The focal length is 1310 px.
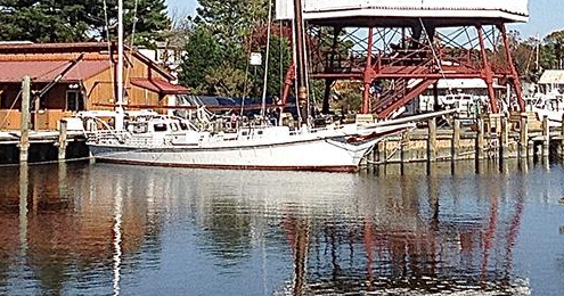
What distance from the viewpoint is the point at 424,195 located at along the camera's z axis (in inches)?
1543

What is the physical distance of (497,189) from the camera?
133ft

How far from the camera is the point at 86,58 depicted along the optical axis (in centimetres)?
6238

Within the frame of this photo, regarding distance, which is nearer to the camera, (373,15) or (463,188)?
(463,188)

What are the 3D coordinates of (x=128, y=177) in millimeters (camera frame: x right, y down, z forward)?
(-5444, 1013, 47717)

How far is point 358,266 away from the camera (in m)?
23.8

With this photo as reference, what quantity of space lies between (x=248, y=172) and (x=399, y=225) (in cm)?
1932

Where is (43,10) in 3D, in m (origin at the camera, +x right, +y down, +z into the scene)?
(-13.95, -8.10, 78.59)

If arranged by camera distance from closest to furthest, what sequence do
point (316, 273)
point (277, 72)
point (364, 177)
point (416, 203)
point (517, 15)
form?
point (316, 273), point (416, 203), point (364, 177), point (517, 15), point (277, 72)

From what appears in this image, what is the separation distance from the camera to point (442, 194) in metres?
39.6

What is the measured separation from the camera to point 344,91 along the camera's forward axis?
249ft

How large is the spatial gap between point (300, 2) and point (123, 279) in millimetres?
29803

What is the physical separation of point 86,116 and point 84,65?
516 centimetres

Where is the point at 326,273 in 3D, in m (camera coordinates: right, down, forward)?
(0.78, 2.19, 23.14)

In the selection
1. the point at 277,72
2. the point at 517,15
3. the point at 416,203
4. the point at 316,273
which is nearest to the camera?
the point at 316,273

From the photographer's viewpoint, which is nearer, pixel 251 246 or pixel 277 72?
pixel 251 246

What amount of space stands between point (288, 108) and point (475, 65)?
1090cm

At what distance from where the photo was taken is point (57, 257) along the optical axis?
25608mm

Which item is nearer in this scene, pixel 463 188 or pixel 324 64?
pixel 463 188

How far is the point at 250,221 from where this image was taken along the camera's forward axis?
32.1 meters

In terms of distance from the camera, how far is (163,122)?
55520 mm

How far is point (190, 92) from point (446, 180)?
2403cm

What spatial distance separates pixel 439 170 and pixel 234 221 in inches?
751
